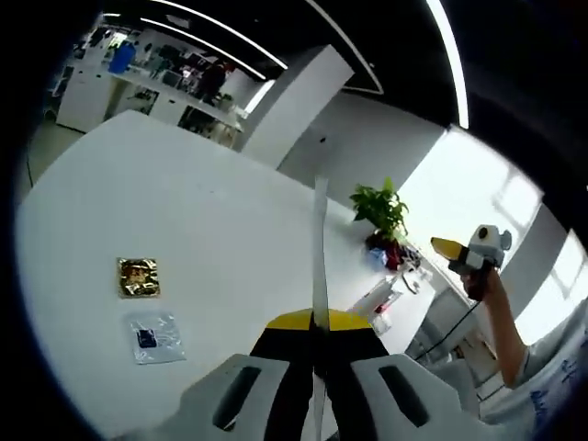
In this photo, of the white pillar located at (294, 101) and the potted green plant located at (381, 209), the one closer to the camera is the potted green plant.
In this photo, of the point at (463, 128) and the table located at (211, 202), the more distant one is the point at (463, 128).
The straight-line distance between the potted green plant located at (381, 209) and the point at (379, 172) is 1.8 metres.
Measured from the camera, the point at (292, 254) is 0.5 metres away.
Measured from the camera, the point at (379, 172) is 2.6 metres away.
